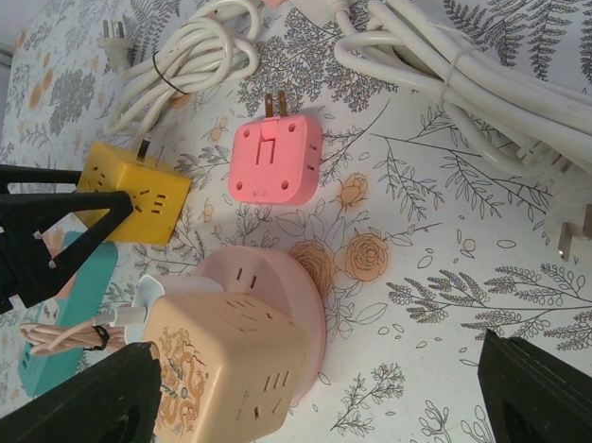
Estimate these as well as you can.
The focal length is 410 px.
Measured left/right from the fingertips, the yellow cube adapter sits 14.9 centimeters to the left.
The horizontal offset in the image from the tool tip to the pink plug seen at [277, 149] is 3.3 centimeters to the left.
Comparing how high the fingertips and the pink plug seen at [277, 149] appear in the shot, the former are lower.
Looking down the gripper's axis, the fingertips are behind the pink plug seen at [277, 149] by 17.5 centimeters.
